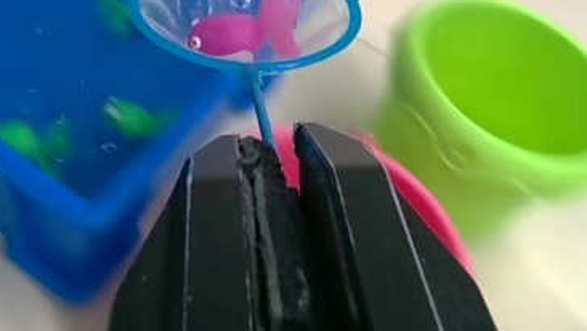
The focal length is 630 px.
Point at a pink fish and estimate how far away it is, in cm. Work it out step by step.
Position in the image: (230, 34)
Edges: (202, 18), (297, 18)
Size in the image = 297 - 202 = 95 px
Physical size ≈ 3.1 cm
Distance = focal length * physical size / size in the image = 630 * 3.1 / 95 = 20.6 cm
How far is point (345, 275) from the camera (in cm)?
6.2
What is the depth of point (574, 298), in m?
0.338
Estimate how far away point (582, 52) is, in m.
0.324
